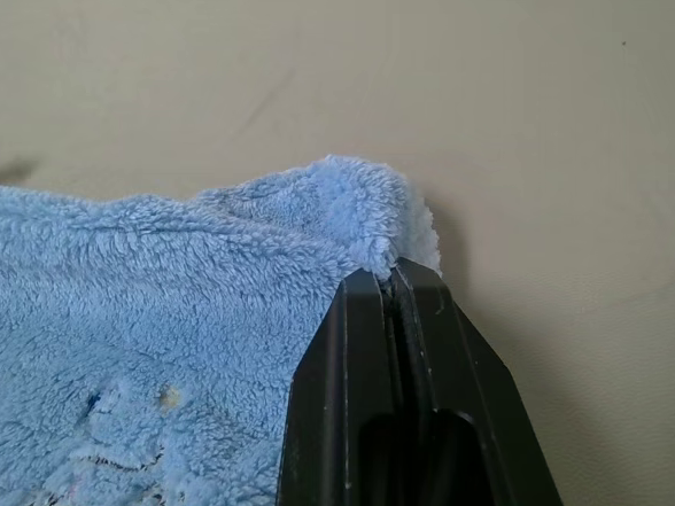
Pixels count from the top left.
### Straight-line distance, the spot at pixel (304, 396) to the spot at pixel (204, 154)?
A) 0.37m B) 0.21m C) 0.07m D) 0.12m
D

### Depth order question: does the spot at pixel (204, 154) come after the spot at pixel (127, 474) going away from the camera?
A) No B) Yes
B

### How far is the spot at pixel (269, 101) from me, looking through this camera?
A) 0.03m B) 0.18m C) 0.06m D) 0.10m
B

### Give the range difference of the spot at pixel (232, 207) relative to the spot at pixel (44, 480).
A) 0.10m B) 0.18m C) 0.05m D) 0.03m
D

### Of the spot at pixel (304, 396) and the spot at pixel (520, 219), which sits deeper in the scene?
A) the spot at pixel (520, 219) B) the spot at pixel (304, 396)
A

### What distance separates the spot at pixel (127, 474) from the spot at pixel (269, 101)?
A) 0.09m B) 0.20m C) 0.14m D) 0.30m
C

